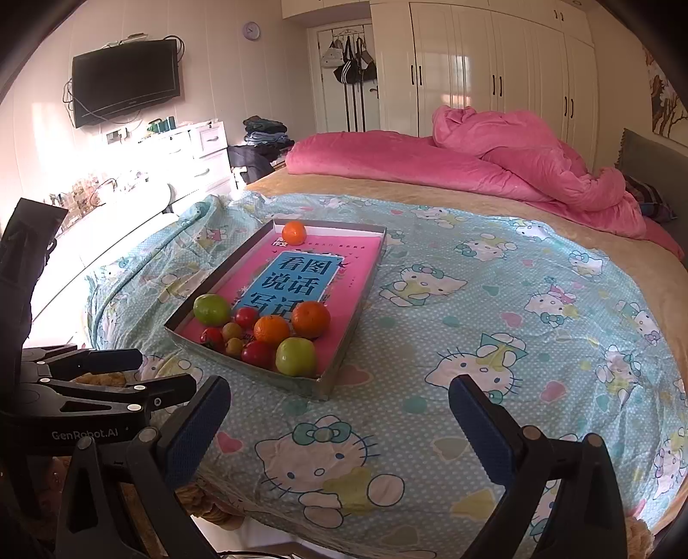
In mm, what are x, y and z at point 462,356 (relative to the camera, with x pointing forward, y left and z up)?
(268, -135, -61)

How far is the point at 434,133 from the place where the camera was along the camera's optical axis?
86.8cm

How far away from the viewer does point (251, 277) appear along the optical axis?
39.2 centimetres

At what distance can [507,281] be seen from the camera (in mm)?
357

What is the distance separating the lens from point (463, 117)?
0.765 meters

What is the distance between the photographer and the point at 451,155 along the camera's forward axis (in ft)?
2.411

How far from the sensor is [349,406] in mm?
235

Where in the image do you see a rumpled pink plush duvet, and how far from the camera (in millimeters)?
(494, 158), 699 millimeters

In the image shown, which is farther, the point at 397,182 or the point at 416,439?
the point at 397,182

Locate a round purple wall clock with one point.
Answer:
[250, 30]

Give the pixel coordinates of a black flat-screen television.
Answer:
(125, 87)

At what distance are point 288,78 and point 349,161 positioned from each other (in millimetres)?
2484

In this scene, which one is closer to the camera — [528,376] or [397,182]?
[528,376]

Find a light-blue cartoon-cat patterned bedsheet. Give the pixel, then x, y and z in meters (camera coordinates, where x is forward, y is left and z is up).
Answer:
(494,326), at (0.294, -0.194, -0.032)

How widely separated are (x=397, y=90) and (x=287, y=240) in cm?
254.3

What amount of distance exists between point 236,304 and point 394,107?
8.840 feet

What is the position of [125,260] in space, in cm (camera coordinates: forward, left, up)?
(51.0, 55.8, 10.6)

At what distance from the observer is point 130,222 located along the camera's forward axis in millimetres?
931

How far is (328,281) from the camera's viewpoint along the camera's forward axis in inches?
14.61

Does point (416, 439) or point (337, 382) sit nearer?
point (416, 439)

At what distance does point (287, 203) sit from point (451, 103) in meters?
2.358
